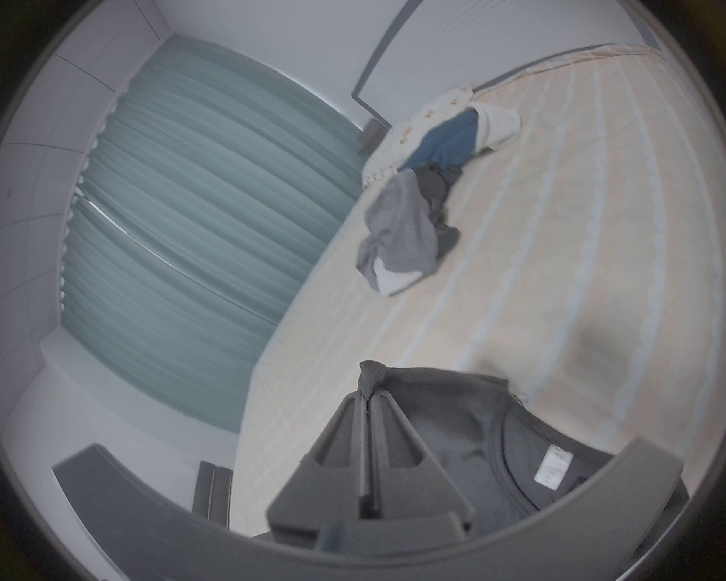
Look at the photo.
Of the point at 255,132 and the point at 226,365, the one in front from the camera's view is the point at 255,132.
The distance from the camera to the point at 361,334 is 0.39 metres.
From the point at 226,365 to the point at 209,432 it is 1.03 metres.
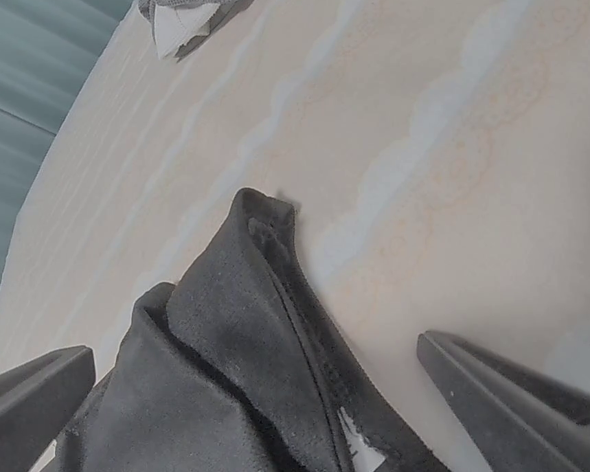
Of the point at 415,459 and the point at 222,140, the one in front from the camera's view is the point at 415,459.
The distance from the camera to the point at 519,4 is 0.09 metres.
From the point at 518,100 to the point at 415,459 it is 0.10 metres.
